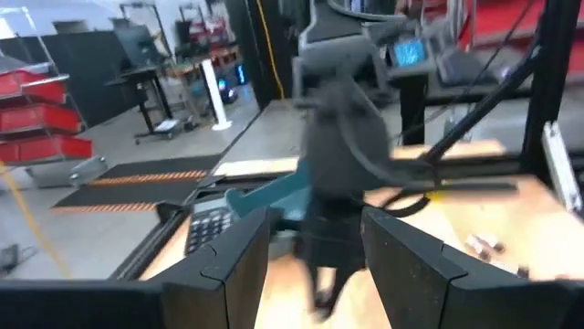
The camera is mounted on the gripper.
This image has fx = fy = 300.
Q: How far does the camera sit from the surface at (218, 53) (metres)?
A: 4.990 m
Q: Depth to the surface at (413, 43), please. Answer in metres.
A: 0.992 m
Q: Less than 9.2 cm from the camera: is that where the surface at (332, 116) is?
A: no
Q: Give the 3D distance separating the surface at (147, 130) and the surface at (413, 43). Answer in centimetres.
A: 461.3 cm
